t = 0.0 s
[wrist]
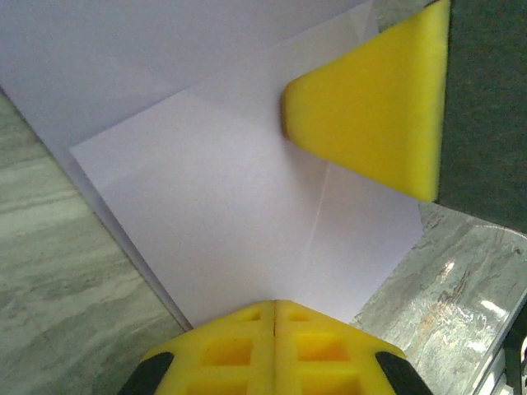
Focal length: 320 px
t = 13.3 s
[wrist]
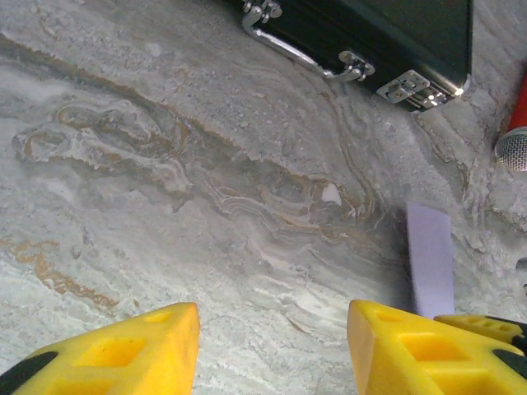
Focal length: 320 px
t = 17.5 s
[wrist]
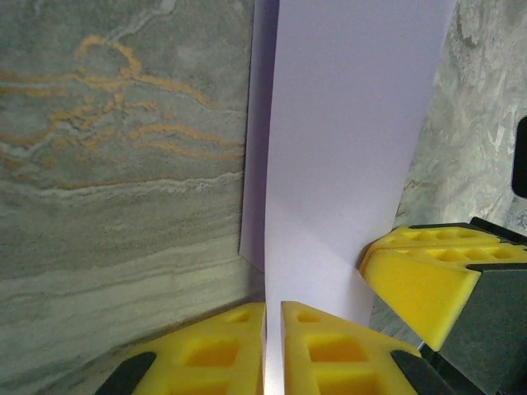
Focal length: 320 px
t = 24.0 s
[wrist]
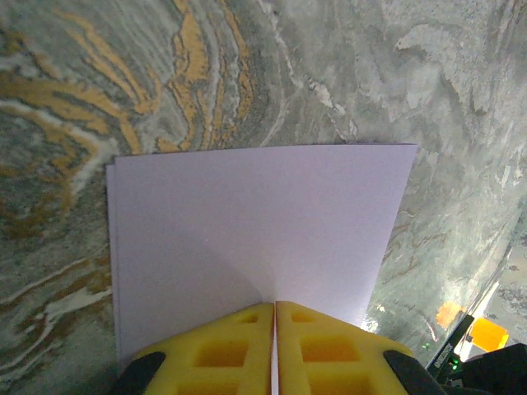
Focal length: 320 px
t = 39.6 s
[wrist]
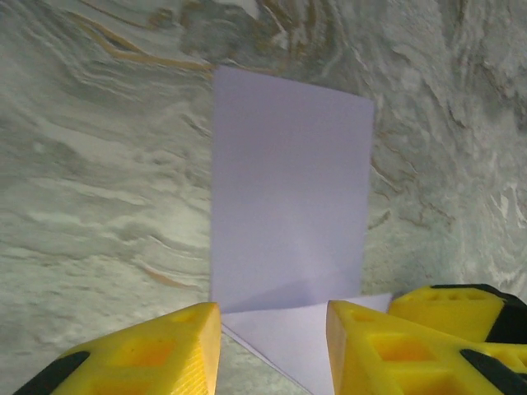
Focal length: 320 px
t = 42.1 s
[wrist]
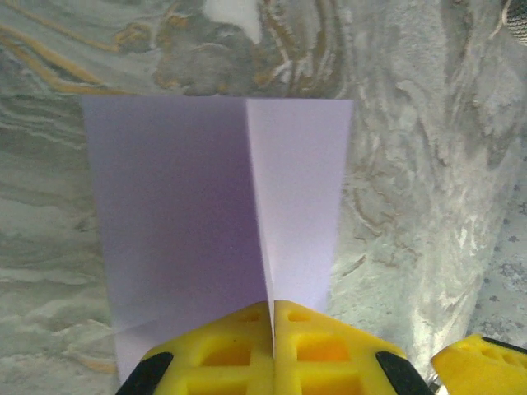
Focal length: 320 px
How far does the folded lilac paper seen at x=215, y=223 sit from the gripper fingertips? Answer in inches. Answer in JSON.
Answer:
{"value_in": 1.4}
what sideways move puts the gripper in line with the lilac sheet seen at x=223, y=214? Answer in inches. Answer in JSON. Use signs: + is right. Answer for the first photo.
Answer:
{"right_in": -0.5}
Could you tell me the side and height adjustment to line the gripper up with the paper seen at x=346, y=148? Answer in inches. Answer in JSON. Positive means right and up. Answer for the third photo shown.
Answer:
{"right_in": 1.0, "up_in": 1.6}
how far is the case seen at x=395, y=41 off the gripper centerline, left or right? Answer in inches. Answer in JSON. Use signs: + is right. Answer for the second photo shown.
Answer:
{"right_in": 3.8}
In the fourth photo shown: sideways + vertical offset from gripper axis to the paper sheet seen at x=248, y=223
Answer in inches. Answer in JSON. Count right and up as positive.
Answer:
{"right_in": -0.2, "up_in": 1.4}
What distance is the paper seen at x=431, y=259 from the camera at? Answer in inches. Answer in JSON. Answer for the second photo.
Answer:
{"value_in": 12.9}
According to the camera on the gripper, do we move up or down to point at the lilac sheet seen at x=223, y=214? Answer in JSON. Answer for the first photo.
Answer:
{"value": "up"}
